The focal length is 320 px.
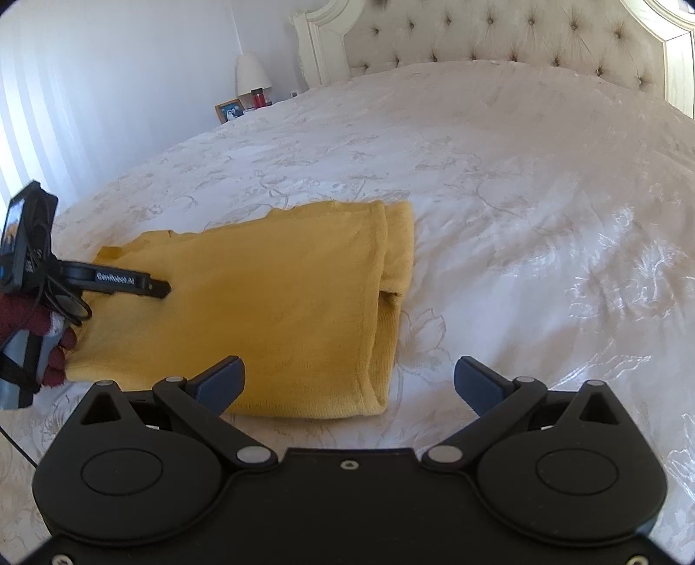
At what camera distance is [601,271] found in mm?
195

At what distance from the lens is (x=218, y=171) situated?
1.871 ft

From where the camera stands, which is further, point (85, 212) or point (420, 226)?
point (85, 212)

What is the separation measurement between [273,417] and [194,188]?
0.50 meters

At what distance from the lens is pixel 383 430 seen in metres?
0.15

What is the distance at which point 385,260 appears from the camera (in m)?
0.25

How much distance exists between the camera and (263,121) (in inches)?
36.79

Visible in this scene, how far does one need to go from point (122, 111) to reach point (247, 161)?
1.24m

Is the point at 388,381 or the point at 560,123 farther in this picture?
the point at 560,123

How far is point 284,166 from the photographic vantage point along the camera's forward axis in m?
0.51

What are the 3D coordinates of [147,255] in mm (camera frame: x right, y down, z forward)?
(-259, -41, 350)

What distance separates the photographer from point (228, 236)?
1.108 feet

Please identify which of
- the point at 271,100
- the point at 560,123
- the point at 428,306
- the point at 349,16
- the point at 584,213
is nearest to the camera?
the point at 428,306

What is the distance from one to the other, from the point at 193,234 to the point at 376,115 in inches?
21.73

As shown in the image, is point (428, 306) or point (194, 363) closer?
point (194, 363)

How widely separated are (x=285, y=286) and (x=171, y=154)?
2.806 feet

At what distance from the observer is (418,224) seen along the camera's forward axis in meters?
0.30

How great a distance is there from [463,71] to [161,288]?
95.6cm

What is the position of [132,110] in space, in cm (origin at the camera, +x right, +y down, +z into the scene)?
(-110.4, -88.8, 116.5)

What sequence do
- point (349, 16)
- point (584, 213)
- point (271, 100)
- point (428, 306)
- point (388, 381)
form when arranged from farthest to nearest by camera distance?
point (271, 100)
point (349, 16)
point (584, 213)
point (428, 306)
point (388, 381)

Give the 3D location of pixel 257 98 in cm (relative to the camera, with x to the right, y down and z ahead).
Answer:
(-46.4, -92.8, 134.8)

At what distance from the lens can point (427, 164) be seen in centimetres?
41.6

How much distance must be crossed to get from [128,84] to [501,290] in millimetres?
1817
